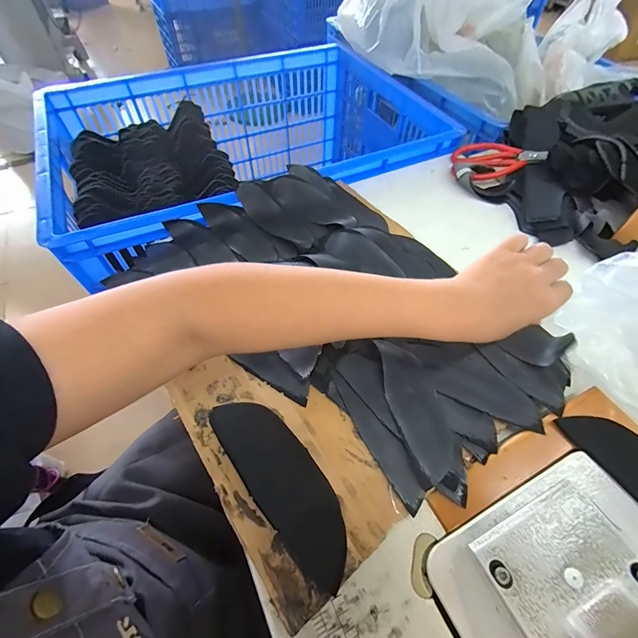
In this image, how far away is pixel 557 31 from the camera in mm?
824

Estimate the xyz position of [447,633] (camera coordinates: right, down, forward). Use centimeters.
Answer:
(9.1, 22.3, 23.6)

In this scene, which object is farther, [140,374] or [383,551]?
[383,551]

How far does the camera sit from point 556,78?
745 millimetres

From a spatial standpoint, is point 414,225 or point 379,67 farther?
point 379,67

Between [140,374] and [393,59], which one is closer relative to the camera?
[140,374]

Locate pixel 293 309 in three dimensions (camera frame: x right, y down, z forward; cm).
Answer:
(-1.9, -0.7, 24.6)

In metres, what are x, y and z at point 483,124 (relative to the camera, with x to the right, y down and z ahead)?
(0.307, -0.364, 0.624)

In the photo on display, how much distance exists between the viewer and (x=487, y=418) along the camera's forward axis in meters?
0.31

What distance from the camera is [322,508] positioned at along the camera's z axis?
0.894 ft

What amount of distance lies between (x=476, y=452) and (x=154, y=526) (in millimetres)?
364

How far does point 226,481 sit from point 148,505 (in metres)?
0.19

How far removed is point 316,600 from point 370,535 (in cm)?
5.9

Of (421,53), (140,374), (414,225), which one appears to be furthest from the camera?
(421,53)

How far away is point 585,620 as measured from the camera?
22.0 cm

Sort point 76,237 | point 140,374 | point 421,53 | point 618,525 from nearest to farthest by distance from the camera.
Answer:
1. point 140,374
2. point 618,525
3. point 76,237
4. point 421,53

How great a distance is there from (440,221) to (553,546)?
1.278 ft

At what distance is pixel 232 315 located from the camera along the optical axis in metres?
0.23

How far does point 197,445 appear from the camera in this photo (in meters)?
0.30

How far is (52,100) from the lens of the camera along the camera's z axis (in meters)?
0.63

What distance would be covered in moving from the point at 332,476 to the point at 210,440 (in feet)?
0.38

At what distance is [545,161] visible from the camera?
1.680ft

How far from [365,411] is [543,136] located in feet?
1.85
